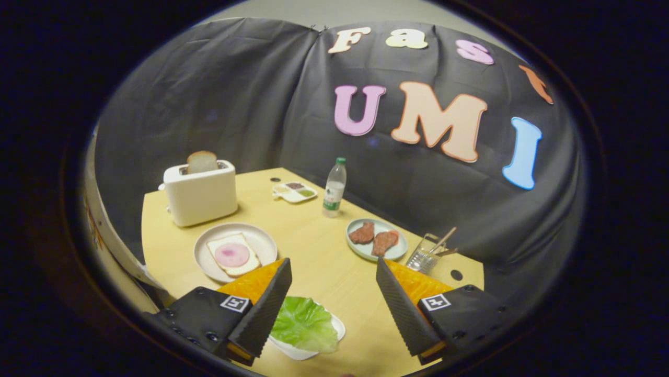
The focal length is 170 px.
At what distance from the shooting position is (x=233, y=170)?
1.406ft

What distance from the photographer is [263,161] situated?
100.9cm

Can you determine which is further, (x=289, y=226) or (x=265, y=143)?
(x=265, y=143)

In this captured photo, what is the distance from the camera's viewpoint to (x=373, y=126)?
652 mm

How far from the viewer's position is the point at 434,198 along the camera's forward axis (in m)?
0.58

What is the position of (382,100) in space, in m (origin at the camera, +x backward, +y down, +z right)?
(-0.588, -0.448, 0.179)

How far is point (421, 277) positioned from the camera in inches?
3.92

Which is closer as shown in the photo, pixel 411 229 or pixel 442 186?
pixel 442 186

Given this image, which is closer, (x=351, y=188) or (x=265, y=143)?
(x=351, y=188)

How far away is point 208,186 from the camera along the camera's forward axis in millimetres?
366

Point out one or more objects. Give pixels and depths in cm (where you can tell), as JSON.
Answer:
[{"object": "water bottle", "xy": [334, 187]}, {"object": "white plate", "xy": [261, 243], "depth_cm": 39.3}, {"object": "leafy greens", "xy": [304, 323]}, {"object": "white toaster", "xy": [200, 194], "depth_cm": 35.3}, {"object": "yellow table", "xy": [313, 246], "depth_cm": 45.5}, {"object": "pale green plate", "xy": [368, 251], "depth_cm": 46.9}]

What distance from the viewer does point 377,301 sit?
0.31 meters

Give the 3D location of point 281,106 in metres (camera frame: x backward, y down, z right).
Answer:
(-0.889, -0.636, -0.357)

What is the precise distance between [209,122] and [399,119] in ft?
3.14

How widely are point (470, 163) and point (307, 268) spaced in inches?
24.91

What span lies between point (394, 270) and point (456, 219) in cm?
58.5

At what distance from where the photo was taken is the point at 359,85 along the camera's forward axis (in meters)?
0.62

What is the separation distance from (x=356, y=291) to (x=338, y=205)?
341 millimetres
